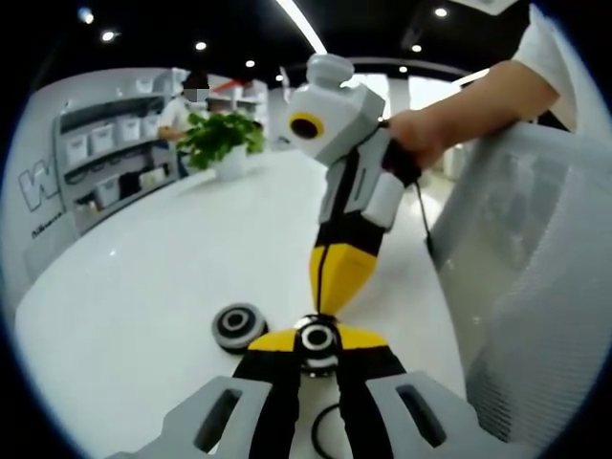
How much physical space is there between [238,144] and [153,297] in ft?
2.182

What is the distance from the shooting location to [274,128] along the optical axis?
15.067 ft

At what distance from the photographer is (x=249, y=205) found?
1.392ft

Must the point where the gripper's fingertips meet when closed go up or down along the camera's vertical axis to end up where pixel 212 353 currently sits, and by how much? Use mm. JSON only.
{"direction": "down", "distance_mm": 33}

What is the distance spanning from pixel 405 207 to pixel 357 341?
0.314 meters

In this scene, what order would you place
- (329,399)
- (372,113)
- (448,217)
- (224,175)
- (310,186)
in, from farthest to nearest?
1. (224,175)
2. (310,186)
3. (448,217)
4. (372,113)
5. (329,399)

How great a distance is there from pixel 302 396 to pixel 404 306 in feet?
0.358

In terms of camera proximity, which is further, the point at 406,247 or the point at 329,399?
the point at 406,247

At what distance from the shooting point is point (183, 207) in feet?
1.621

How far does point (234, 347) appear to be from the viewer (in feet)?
0.379

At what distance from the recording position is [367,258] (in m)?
0.121

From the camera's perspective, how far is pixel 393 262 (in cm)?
20.9

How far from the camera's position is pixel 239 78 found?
10.425 ft

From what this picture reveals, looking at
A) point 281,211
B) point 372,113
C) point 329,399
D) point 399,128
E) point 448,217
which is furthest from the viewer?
point 281,211

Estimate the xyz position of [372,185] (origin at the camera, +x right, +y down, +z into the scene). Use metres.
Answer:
(0.037, -0.031, 0.118)

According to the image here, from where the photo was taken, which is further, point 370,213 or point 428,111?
point 428,111

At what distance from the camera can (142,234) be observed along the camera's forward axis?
35.1cm

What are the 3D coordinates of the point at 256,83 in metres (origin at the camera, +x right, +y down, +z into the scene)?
(-1.253, -3.413, 3.532)

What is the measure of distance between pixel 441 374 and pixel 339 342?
8.3 cm

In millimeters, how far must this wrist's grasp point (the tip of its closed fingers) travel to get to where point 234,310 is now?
69

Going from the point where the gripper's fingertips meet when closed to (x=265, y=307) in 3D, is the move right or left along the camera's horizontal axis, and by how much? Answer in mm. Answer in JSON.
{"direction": "left", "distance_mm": 45}

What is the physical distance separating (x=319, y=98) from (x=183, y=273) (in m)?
0.243

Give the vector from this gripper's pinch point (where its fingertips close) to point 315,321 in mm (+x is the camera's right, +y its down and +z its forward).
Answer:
(-2, -4, 4)

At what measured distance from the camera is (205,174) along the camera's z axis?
1.057 metres

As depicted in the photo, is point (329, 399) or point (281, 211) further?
point (281, 211)

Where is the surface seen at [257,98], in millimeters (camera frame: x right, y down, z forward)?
(-1202, -3016, 3626)

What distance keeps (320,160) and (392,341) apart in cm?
16.2
